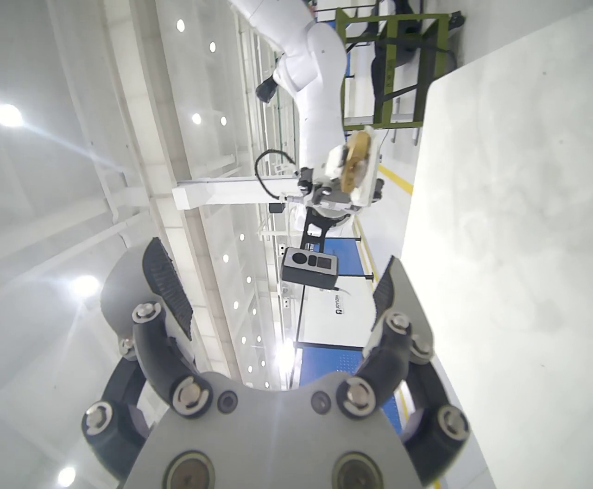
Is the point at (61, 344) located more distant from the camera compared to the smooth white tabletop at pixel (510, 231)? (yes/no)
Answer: Yes.
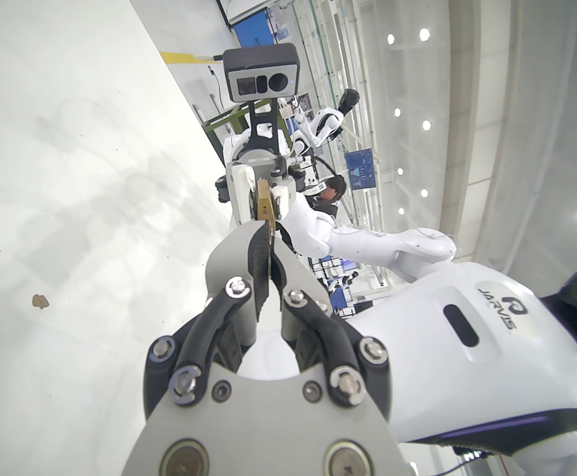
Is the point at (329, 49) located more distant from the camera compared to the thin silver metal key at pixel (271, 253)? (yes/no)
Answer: Yes.
